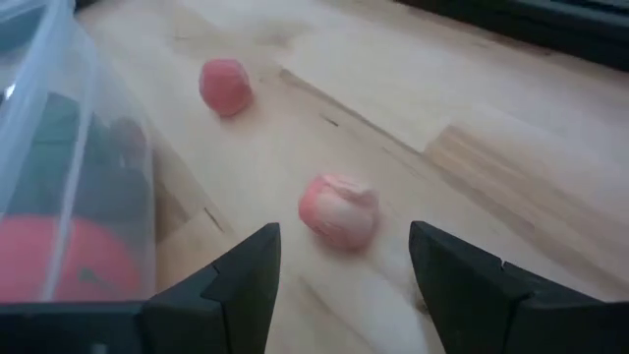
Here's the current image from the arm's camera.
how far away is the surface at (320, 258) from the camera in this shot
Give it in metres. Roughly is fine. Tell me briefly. It's roughly 0.13 m from the lens.
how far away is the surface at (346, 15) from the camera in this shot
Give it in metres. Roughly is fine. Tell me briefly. It's roughly 0.23 m from the lens.
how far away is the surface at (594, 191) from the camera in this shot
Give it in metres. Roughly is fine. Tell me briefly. It's roughly 0.12 m from the lens.
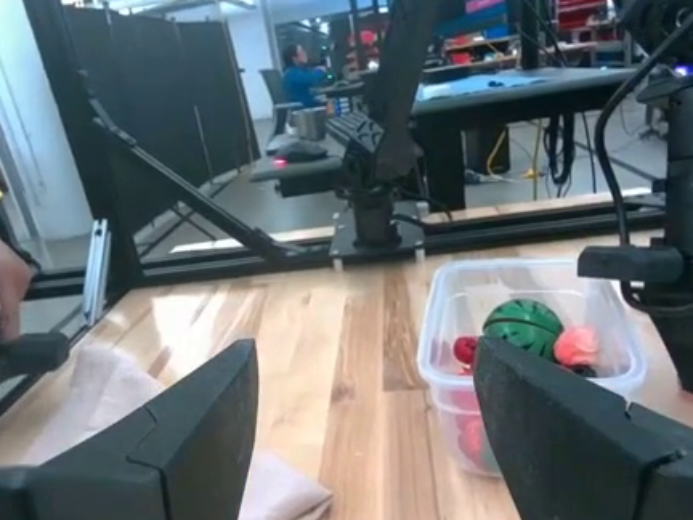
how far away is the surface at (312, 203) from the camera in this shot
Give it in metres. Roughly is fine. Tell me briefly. It's roughly 1.09 m from the lens.
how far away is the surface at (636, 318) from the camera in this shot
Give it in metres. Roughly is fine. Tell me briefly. It's roughly 0.48 m from the lens.
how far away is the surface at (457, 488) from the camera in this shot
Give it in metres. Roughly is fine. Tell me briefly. It's roughly 0.33 m from the lens.
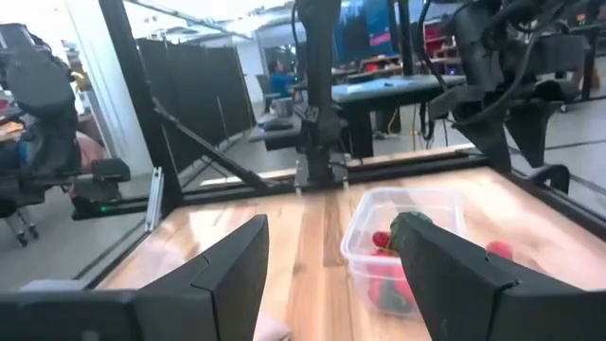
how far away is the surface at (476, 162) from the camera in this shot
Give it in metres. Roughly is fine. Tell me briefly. It's roughly 0.67 m from the lens.
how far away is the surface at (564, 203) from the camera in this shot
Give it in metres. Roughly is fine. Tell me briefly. It's roughly 0.45 m from the lens.
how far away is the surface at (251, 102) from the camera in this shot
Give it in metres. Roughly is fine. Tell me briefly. It's roughly 5.41 m from the lens.
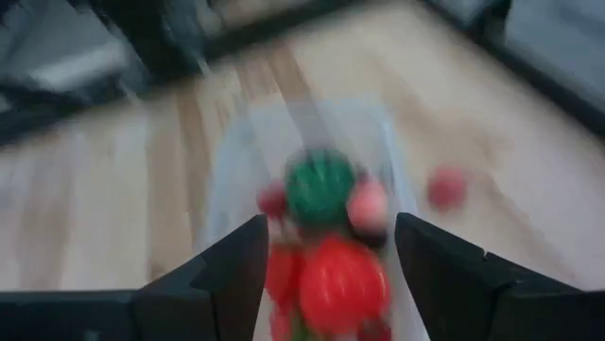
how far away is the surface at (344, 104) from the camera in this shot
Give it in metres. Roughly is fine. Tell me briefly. It's roughly 0.35 m from the lens.
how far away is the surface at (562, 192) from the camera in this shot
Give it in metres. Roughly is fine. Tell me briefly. It's roughly 0.24 m from the lens.
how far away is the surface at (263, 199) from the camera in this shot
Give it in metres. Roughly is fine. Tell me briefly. It's roughly 0.25 m from the lens.
